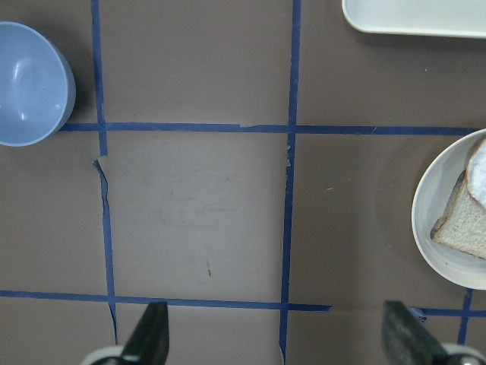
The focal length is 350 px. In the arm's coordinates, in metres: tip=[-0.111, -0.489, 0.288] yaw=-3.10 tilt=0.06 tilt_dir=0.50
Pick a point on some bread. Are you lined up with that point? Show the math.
Bread: at (459, 230)
Spot straight below the gripper: (267, 196)
Error right in the image ~ 0.233 m
Error up in the image ~ -0.042 m
Image right, in the arm's axes = (cos(yaw), sin(yaw)) = (cos(-3.10), sin(-3.10)) = (-0.999, -0.042)
Image up, in the arm's axes = (-sin(yaw), cos(yaw)) = (0.042, -0.999)
Move = error right * image right + error up * image up = 0.233 * (-0.999, -0.042) + (-0.042) * (0.042, -0.999) = (-0.235, 0.032) m
New position = tip + move = (-0.111, -0.489) + (-0.235, 0.032) = (-0.346, -0.457) m
Length of the move = sqrt((-0.235)**2 + 0.032**2) = 0.237 m
Lined up (within 0.02 m)? 0.237 >= 0.02, so no
